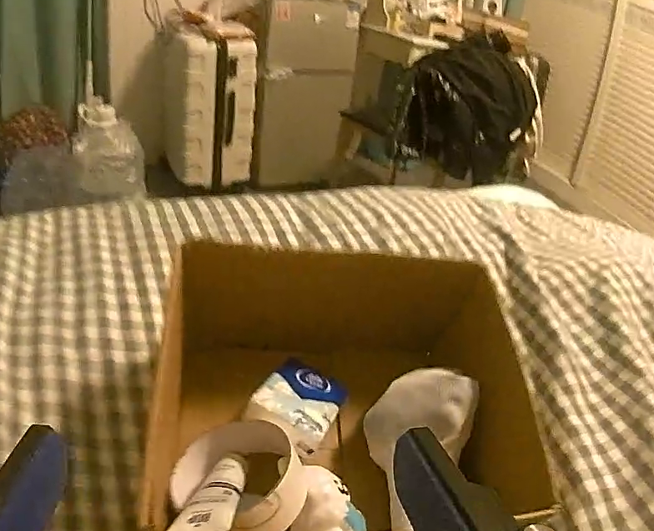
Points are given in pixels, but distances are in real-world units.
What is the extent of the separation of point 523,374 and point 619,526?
0.13 m

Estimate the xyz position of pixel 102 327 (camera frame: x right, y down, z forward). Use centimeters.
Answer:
(-17.3, 4.7, 36.8)

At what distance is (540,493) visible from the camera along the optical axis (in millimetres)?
255

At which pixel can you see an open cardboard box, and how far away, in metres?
(216, 303), 0.347 metres

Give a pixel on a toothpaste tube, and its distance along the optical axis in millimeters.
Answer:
(212,499), 244 millimeters

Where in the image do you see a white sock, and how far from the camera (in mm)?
[425, 408], 317 mm

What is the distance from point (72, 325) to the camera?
36.1cm

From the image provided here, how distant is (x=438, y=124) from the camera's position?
144.4 centimetres

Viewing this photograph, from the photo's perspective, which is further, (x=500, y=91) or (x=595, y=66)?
(x=595, y=66)

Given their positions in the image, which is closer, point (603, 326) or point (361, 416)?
point (361, 416)

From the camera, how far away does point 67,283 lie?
39.7 cm

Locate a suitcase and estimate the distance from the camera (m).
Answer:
(208, 112), 1.753 m

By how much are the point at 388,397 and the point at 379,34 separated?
6.811ft

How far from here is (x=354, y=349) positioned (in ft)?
1.34

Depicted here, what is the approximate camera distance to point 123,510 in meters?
0.28

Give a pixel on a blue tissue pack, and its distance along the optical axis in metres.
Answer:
[301, 395], 0.329 metres

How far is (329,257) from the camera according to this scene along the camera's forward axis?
33.7 centimetres

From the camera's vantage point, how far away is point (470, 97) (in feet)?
4.45

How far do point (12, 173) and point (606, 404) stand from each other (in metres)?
1.81

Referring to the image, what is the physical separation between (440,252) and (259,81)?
1.54 m

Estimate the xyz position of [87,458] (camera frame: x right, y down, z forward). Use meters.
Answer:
(-0.154, 0.127, 0.292)

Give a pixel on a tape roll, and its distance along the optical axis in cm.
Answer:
(249, 478), 28.2 cm

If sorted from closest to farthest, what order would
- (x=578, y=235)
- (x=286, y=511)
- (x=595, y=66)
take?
(x=286, y=511) < (x=578, y=235) < (x=595, y=66)
